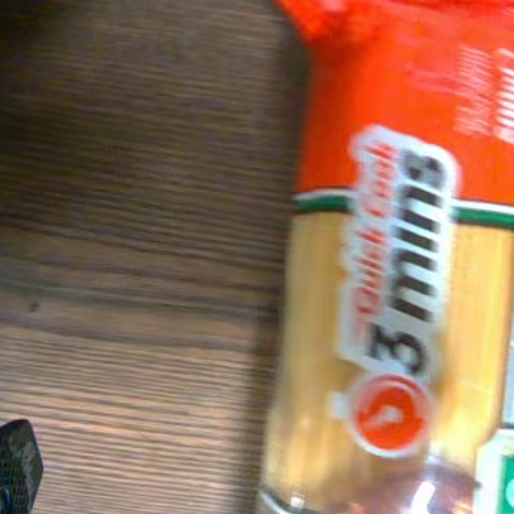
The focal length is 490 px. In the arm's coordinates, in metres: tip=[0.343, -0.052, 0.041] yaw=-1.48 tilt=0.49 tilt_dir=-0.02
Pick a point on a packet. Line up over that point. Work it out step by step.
Packet: at (445, 230)
Where the gripper would land: (273, 412)
Error right in the picture ≈ 0.039 m
Error up in the picture ≈ 0.046 m
Picture right, in the arm's axes = (cos(yaw), sin(yaw)) = (cos(-1.48), sin(-1.48)) = (0.091, -0.996)
Picture up, in the arm's axes = (-sin(yaw), cos(yaw)) = (0.996, 0.091)
Move = error right · picture right + error up · picture up = 0.039 · (0.091, -0.996) + 0.046 · (0.996, 0.091) = (0.049, -0.035) m
Goal = tip + move = (0.343, -0.052) + (0.049, -0.035) = (0.392, -0.087) m
Distance to move = √(0.049² + (-0.035)²) = 0.060 m
Lined up before moving (within 0.02 m)? 0.060 ≥ 0.02, so no
